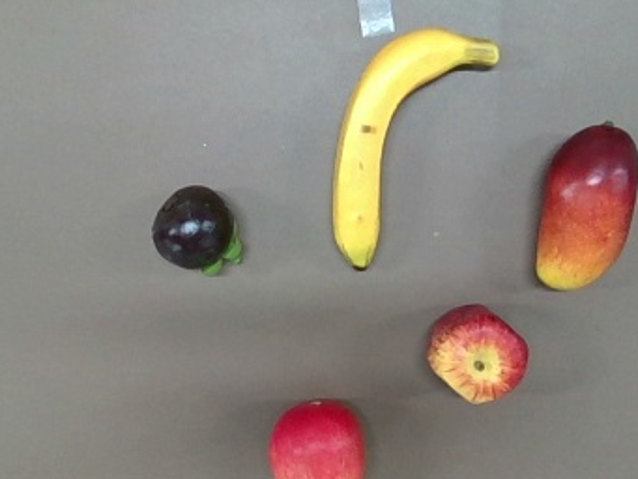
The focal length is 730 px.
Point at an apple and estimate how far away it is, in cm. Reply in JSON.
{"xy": [476, 352], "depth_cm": 51.8}
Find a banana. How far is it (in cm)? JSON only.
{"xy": [418, 57], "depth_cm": 51.1}
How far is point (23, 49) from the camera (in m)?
0.566
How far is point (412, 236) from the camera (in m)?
0.567
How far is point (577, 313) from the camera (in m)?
0.566
